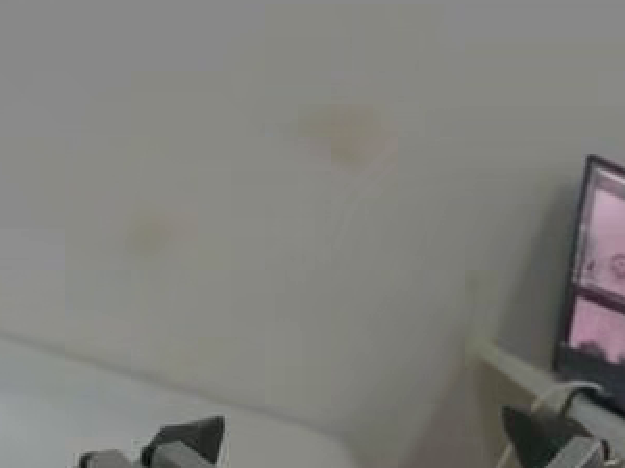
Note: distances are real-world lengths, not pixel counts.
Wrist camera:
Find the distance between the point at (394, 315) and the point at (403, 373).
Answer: roughly 7.1cm
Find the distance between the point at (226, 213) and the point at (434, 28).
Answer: roughly 30.8cm
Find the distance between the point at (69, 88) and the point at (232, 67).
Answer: roughly 16.5cm
